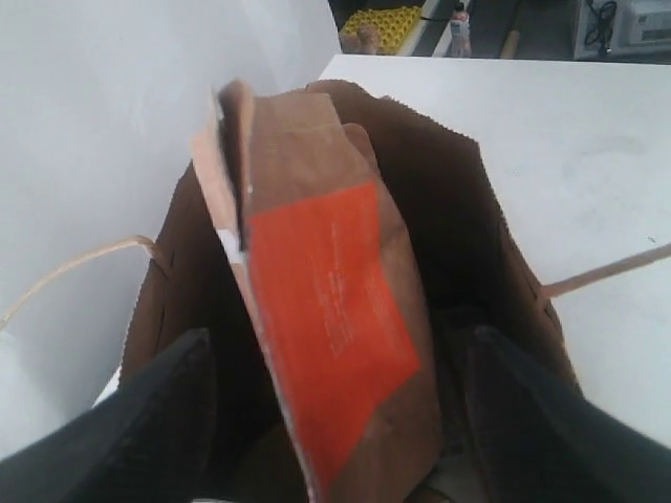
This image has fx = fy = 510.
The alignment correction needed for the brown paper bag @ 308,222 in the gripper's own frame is 0.9 cm left and 2.5 cm up.
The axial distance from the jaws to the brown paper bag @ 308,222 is 1 inch.
